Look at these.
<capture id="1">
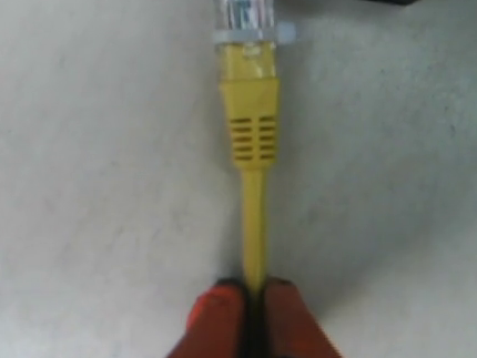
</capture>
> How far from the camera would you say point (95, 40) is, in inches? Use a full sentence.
The depth at point (95, 40) is 4.6 inches.
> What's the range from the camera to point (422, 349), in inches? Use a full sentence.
Point (422, 349) has a depth from the camera of 5.1 inches.
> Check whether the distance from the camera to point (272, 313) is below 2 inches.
no
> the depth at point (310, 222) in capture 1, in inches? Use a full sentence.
The distance from the camera to point (310, 222) in capture 1 is 4.8 inches.
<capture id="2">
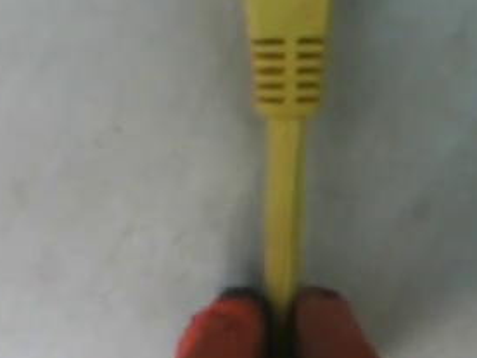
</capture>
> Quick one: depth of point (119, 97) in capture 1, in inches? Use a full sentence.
The range from the camera to point (119, 97) in capture 1 is 4.6 inches.
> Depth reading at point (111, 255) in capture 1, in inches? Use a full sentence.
The distance from the camera to point (111, 255) in capture 1 is 4.8 inches.
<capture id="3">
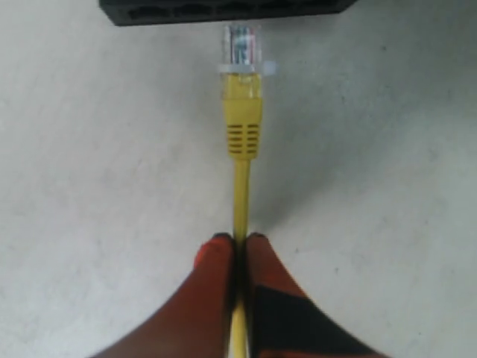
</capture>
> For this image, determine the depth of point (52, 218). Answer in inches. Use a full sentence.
Relative to the camera, point (52, 218) sits at a depth of 5.2 inches.
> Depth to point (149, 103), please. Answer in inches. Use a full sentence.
The depth at point (149, 103) is 5.1 inches.
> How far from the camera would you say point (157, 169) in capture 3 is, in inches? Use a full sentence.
Point (157, 169) in capture 3 has a depth from the camera of 5.2 inches.
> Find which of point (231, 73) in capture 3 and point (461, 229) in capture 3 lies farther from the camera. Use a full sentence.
Between point (231, 73) in capture 3 and point (461, 229) in capture 3, the one lying at greater depth is point (461, 229) in capture 3.
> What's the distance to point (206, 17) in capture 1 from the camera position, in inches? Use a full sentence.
The depth of point (206, 17) in capture 1 is 4.6 inches.
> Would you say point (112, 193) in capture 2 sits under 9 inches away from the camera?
yes
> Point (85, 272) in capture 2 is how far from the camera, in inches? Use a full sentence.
Point (85, 272) in capture 2 is at a depth of 4.9 inches.
